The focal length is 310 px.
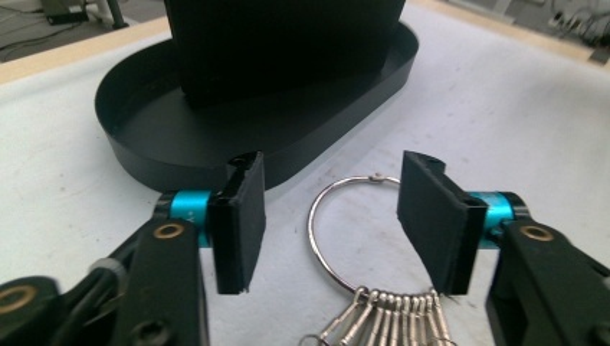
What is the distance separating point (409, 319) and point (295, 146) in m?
0.107

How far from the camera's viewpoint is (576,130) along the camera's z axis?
27.4 centimetres

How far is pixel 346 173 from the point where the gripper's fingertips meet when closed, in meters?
0.099

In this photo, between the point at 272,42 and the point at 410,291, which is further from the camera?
the point at 272,42

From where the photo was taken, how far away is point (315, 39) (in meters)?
0.247

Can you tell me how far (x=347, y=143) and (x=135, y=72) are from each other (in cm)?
16.5

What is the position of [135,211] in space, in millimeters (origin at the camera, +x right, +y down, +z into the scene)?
(-94, 22, 174)

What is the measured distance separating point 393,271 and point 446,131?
141mm

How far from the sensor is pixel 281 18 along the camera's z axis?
0.220m

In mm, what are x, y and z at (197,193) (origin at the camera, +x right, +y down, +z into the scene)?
(-29, 6, 87)

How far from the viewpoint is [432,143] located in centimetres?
24.0

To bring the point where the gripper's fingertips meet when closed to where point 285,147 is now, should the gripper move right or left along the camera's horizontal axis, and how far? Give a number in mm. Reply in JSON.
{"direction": "left", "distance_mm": 21}

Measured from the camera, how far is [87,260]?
0.152 m

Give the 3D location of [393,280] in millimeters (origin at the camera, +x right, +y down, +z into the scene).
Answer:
(46, 56, 160)

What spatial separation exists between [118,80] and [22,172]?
81 millimetres

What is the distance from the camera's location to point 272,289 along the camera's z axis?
15.2 cm

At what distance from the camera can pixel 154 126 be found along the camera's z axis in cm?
22.1

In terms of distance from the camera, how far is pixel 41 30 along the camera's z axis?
151.0 cm

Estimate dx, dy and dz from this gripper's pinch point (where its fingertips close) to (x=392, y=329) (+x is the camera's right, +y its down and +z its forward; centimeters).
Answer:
(2.8, 6.2, 2.3)

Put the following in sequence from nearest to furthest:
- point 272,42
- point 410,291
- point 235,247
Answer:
point 235,247 < point 410,291 < point 272,42

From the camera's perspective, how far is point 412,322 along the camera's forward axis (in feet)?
0.457

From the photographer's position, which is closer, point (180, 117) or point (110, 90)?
point (110, 90)

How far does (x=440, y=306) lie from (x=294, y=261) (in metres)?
0.075

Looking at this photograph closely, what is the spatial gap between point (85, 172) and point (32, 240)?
48mm

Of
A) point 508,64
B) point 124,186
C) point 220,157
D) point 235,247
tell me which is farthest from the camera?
point 508,64

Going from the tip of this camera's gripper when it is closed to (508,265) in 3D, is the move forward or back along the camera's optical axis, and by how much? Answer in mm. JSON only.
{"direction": "back", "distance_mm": 45}

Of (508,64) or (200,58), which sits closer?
(200,58)
